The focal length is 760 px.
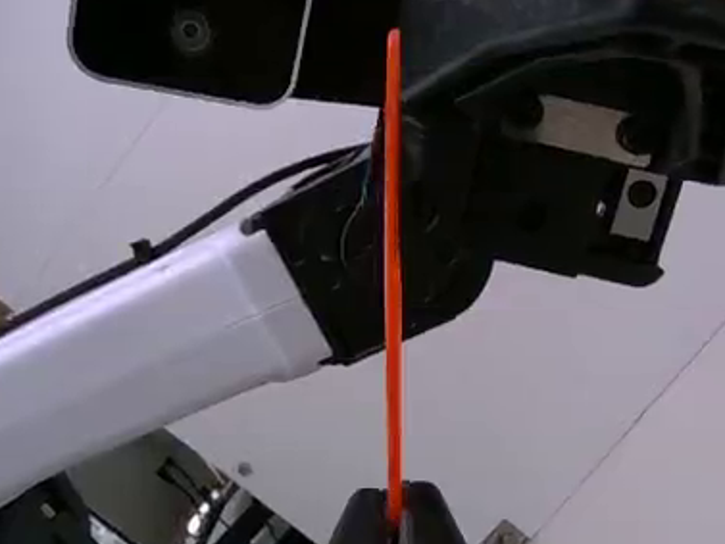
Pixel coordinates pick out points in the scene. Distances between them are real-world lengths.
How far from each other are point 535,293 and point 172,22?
701 mm

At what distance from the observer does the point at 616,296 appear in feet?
2.604

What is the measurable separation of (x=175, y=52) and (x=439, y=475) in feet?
2.504

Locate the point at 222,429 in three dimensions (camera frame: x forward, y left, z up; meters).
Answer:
(0.852, 0.155, -0.175)

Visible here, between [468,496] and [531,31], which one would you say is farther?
[468,496]

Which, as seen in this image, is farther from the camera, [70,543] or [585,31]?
[70,543]

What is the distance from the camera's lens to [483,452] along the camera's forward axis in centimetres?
83.5

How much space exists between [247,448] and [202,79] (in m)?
0.756

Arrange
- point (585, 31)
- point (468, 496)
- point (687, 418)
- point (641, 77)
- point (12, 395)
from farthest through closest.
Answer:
point (468, 496), point (687, 418), point (12, 395), point (641, 77), point (585, 31)

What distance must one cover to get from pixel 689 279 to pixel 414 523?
0.785m

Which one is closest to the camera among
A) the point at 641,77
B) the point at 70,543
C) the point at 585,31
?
the point at 585,31

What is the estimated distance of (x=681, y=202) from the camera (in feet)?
2.537

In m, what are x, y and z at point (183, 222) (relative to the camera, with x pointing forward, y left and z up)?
(0.812, 0.190, 0.054)

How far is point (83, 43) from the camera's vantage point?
0.134 m

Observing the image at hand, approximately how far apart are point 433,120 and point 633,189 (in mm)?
47

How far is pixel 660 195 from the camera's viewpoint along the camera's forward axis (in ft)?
0.496

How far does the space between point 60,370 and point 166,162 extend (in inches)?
22.26

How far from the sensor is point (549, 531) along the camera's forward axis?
0.823 m

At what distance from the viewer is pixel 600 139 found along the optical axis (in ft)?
0.429

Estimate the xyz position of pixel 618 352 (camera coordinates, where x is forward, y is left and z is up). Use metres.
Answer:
(0.804, -0.276, -0.087)

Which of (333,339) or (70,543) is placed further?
(70,543)

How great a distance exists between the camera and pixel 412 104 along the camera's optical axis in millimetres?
128

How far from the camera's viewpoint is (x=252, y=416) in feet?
2.776
